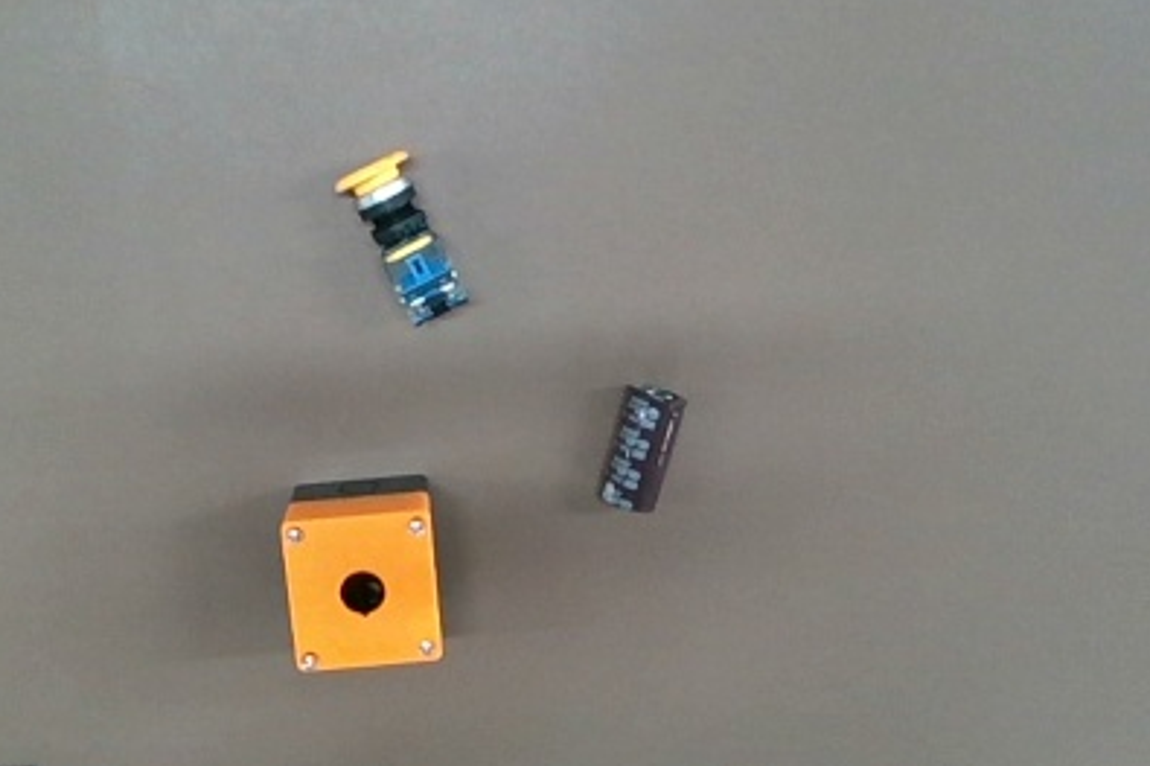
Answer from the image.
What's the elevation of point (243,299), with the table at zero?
0.0 cm
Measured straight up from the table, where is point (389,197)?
2.9 cm
